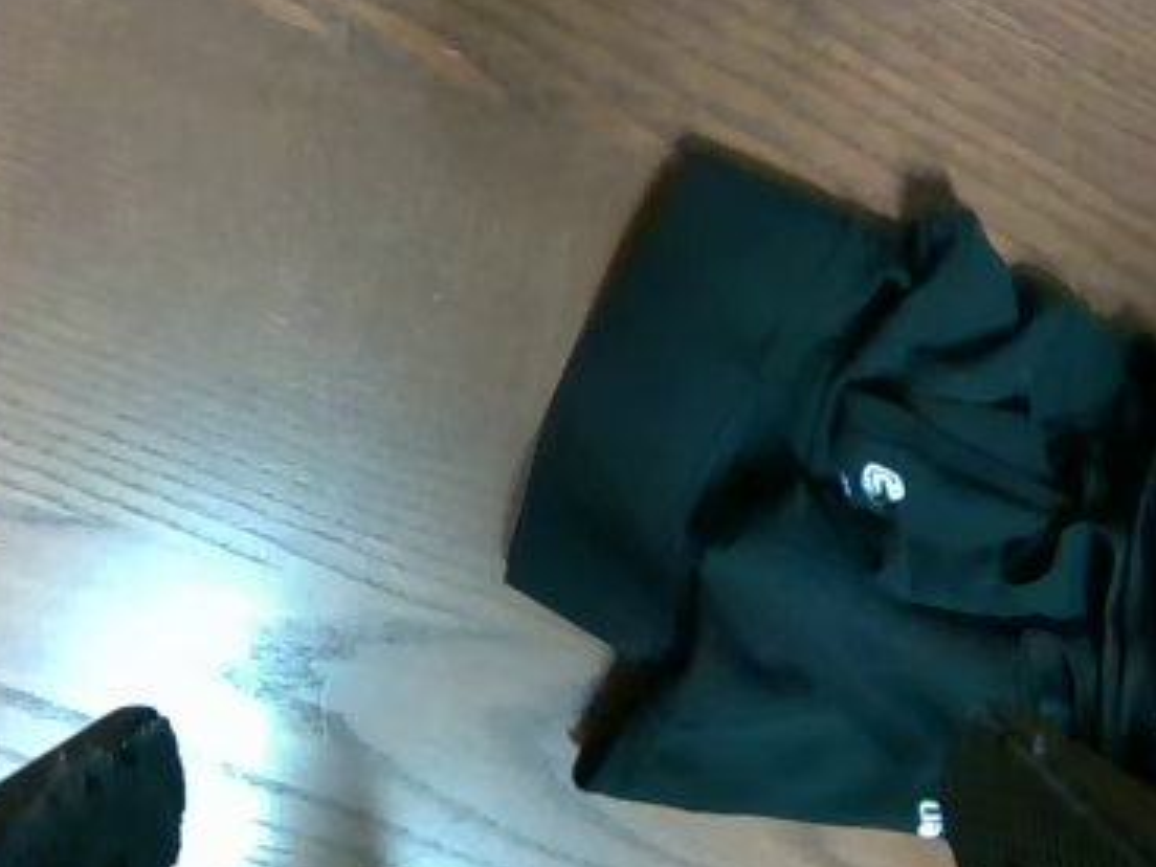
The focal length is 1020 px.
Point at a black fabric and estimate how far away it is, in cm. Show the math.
Pixel: (1135, 526)
Opposite edges: (851, 822), (1106, 324)
Apparent size = sqrt((1106 - 851)**2 + (822 - 324)**2) = 559 px
True size ~ 21.5 cm
Distance from the camera = focal length * true size / apparent size = 1020 * 21.5 / 559 = 39.2 cm
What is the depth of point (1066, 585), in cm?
38.4
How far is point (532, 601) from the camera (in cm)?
37.8
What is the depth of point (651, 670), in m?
0.38
